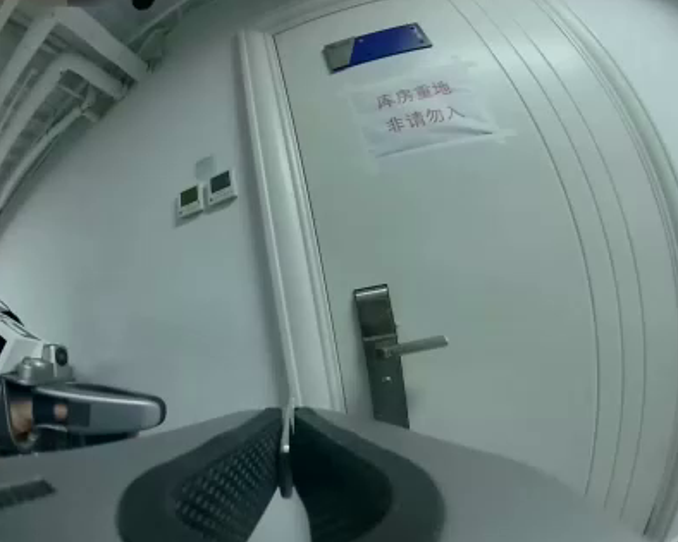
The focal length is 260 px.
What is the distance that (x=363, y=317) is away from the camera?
535 millimetres

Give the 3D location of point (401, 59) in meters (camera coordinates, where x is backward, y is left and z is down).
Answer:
(-0.600, -0.185, -0.562)

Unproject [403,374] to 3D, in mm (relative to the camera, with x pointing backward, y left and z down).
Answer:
(-516, -138, 211)

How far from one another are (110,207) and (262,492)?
3.776ft

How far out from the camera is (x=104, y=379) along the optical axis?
68.1 cm

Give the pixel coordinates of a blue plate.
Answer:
(375, 47)

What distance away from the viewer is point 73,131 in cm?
98.0

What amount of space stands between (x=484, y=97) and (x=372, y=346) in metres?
0.644

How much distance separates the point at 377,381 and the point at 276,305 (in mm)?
273

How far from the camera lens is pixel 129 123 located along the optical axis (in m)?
0.818

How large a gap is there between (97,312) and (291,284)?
83.3 centimetres

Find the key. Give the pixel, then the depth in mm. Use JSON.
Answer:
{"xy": [286, 460], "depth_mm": 90}

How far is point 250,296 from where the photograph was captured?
1.950 feet

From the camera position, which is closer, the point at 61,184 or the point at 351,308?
the point at 351,308

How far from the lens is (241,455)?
65mm

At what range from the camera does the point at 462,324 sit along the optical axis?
50.8 centimetres

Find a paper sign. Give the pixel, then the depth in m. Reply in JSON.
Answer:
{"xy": [429, 109], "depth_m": 0.572}

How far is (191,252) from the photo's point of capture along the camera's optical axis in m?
0.649

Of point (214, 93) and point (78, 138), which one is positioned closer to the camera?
point (214, 93)

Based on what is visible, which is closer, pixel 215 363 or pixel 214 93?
pixel 215 363
